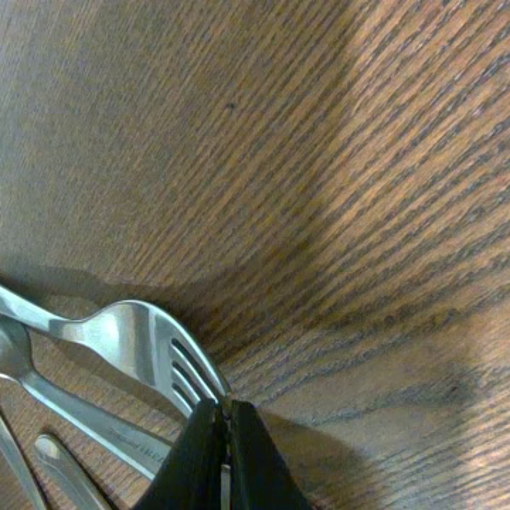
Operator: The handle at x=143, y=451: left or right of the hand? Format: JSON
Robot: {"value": "left"}
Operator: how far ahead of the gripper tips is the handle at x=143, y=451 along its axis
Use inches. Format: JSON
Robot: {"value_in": 1.3}
